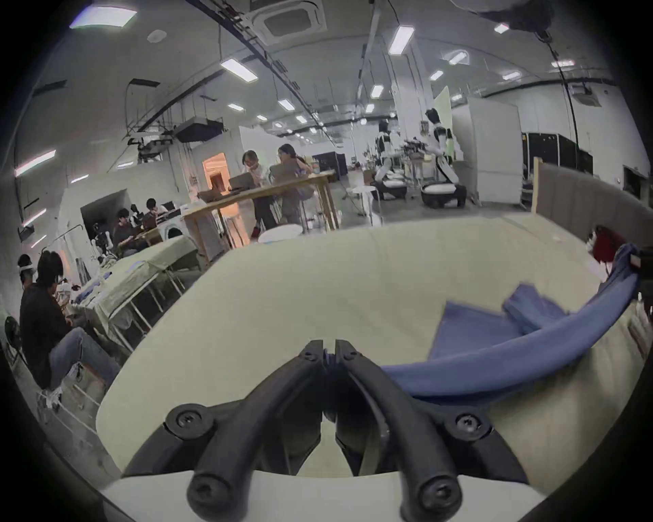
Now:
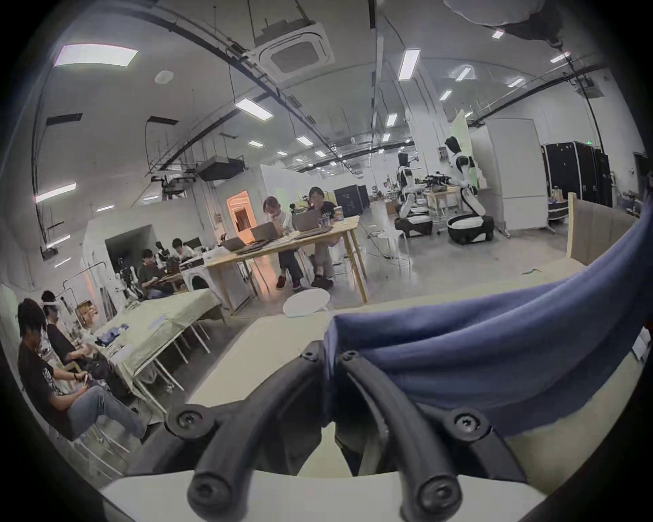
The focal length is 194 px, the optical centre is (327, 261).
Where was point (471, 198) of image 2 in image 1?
[446, 167]
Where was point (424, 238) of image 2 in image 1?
[397, 201]
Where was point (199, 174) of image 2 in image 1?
[176, 135]
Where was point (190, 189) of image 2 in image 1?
[166, 151]
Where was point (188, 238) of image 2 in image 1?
[162, 201]
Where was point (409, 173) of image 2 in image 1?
[388, 140]
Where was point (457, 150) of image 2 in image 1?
[436, 121]
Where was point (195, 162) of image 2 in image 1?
[173, 124]
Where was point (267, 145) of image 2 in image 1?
[248, 109]
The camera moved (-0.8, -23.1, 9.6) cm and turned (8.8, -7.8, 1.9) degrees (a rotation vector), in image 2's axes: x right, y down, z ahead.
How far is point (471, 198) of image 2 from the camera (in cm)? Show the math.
Match in image 1: (446, 167)
Lens distortion: too large to triangulate
Depth by eye: about 218.3 cm
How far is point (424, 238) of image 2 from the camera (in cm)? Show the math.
Match in image 1: (397, 201)
Lens distortion: too large to triangulate
Depth by eye: about 311.8 cm
